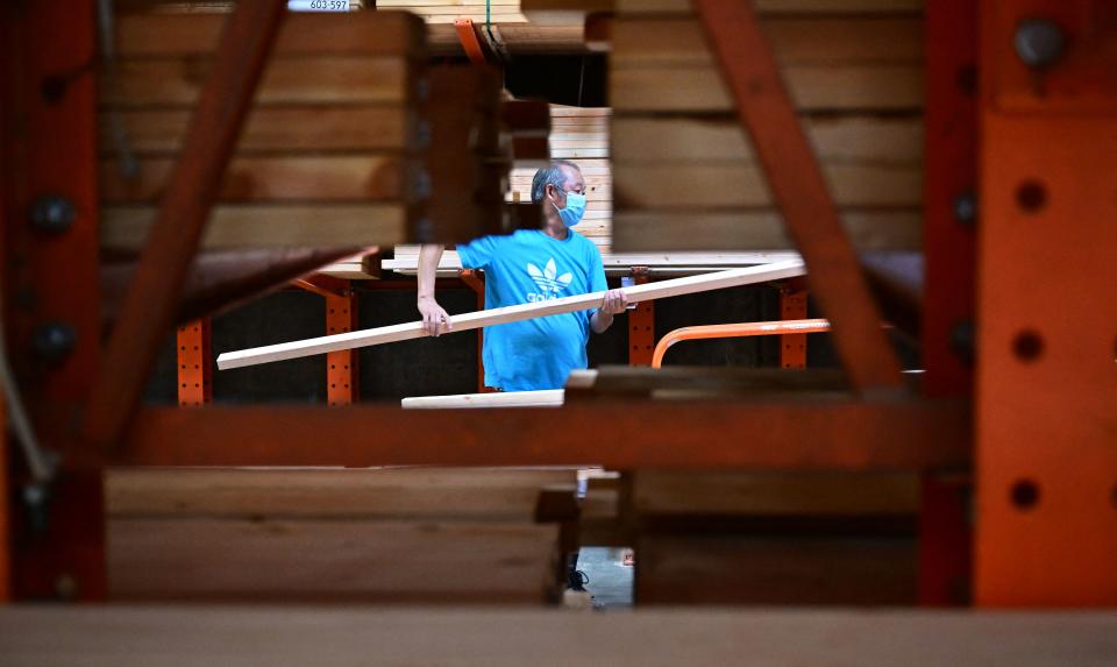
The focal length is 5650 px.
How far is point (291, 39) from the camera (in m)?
4.330
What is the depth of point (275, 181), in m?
4.325
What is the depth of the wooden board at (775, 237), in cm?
430.3
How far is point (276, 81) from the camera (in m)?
4.328
